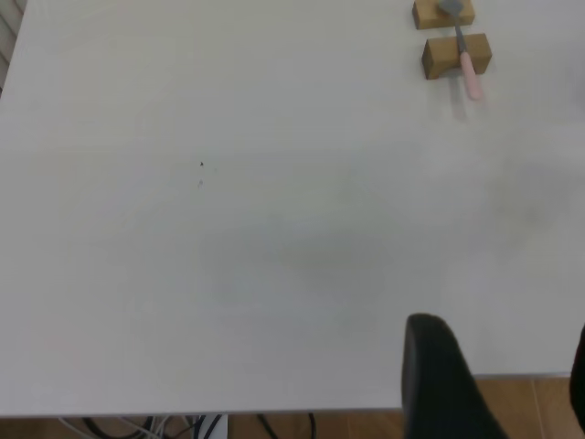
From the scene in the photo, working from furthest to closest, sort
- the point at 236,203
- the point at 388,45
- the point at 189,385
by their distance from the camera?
the point at 388,45 → the point at 236,203 → the point at 189,385

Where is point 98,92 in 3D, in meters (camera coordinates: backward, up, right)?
(-0.583, 0.138, -0.207)

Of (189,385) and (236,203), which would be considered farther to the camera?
(236,203)

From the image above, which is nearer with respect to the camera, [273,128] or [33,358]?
[33,358]

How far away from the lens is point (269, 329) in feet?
1.540

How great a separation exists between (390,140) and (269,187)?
0.129 metres

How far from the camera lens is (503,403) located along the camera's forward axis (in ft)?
4.170

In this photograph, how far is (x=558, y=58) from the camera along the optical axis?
588 mm

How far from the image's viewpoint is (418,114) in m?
0.562

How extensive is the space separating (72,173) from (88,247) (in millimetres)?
82

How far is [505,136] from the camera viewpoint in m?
0.547

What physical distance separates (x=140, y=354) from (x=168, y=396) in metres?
0.043

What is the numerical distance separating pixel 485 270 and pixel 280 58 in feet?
0.995

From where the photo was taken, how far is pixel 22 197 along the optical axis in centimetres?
53.1

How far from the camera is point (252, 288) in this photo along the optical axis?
0.485 metres

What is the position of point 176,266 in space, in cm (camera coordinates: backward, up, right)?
(-49.6, -3.6, -10.8)

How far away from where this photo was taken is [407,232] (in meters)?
0.505
